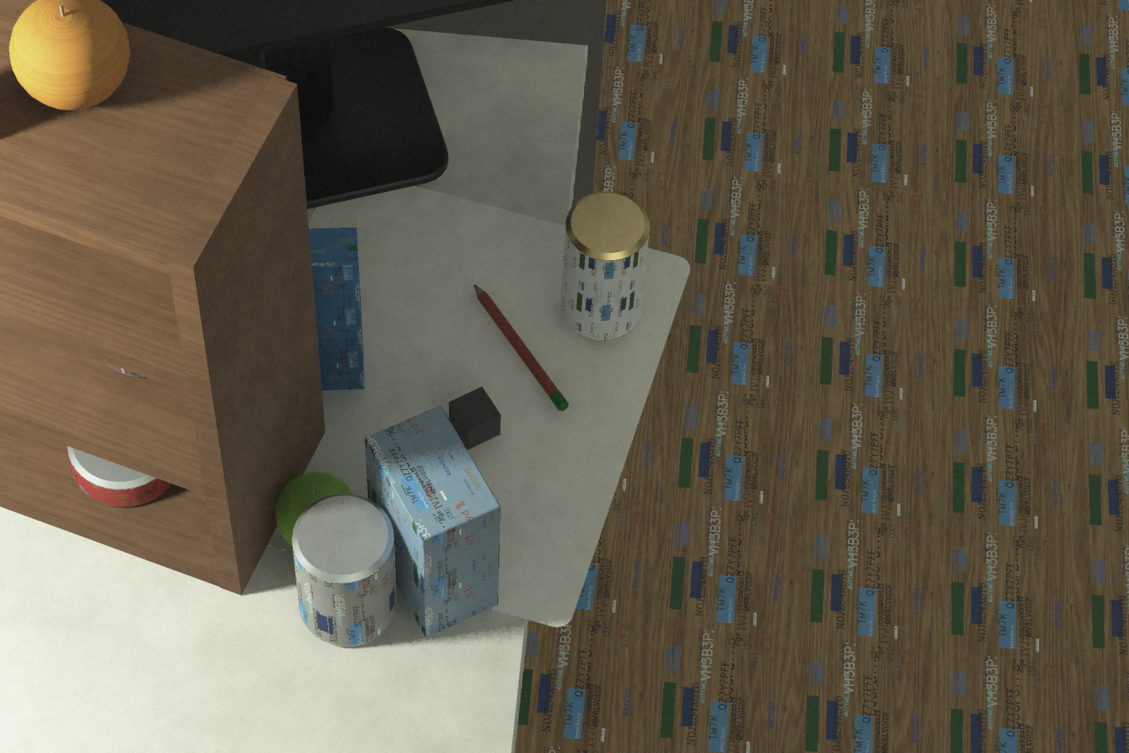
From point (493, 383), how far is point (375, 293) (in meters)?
0.13

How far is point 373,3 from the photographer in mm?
2161

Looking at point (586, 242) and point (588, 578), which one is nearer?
point (586, 242)

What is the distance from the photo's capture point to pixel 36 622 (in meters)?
2.02

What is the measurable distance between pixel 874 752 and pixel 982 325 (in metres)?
0.61

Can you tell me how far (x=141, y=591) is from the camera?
2034mm

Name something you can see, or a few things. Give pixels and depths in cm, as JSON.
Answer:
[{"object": "can", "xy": [345, 569], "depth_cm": 192.5}, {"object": "pencil", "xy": [521, 349], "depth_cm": 215.2}]

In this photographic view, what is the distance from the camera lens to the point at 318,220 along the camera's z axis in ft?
7.30

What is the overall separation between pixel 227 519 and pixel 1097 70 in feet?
6.41

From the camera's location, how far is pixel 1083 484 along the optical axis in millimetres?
3214

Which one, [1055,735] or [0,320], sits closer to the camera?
[0,320]

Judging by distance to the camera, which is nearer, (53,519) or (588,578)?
(53,519)

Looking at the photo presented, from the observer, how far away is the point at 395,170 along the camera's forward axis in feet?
7.36

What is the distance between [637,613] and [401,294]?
999mm

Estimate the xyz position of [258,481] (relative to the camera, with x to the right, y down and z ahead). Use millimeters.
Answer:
(-226, 78, 1976)

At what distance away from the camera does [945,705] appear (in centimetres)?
305.0

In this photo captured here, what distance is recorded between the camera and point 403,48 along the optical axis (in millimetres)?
2314

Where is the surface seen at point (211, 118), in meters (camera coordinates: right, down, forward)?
(-0.229, -0.167, 1.729)
